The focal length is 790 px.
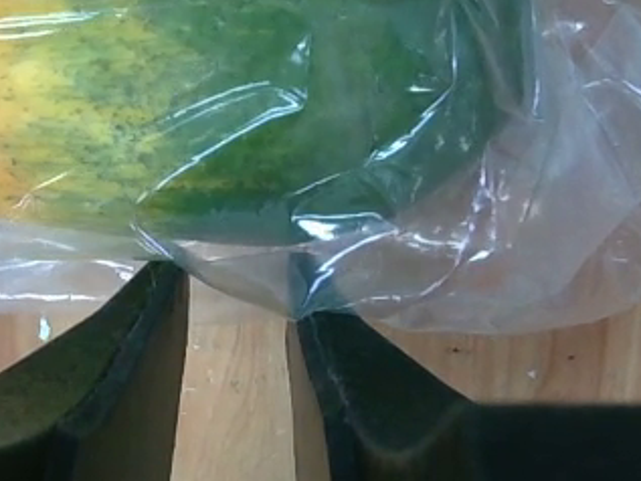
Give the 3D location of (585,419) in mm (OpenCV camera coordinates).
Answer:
(11, 8, 35)

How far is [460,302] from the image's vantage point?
0.578ft

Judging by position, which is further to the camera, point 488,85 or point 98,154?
point 488,85

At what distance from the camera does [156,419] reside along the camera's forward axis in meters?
0.12

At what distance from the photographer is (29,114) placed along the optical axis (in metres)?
0.13

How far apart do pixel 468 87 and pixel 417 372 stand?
0.241 ft

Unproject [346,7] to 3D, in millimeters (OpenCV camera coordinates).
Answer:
(5, -42, 138)

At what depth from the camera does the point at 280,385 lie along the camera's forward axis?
197 mm

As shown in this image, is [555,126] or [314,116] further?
[555,126]

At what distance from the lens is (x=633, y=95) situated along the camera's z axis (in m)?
0.16

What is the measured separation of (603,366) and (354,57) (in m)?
0.10

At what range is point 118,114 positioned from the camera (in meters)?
0.12

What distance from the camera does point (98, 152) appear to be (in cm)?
12.7

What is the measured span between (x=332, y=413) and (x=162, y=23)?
0.248 feet

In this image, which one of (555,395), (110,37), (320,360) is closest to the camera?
(320,360)

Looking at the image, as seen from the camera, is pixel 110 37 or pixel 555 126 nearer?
pixel 110 37

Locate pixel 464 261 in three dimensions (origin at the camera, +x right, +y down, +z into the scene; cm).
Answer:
(3.0, 0.4, 17.0)

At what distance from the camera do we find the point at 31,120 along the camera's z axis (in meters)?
0.13

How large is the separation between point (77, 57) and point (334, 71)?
0.04 metres

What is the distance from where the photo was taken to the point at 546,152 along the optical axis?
0.16m

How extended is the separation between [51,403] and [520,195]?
113 mm

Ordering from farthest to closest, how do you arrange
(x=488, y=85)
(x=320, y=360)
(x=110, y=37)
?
1. (x=488, y=85)
2. (x=110, y=37)
3. (x=320, y=360)

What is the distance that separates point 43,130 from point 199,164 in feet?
0.09
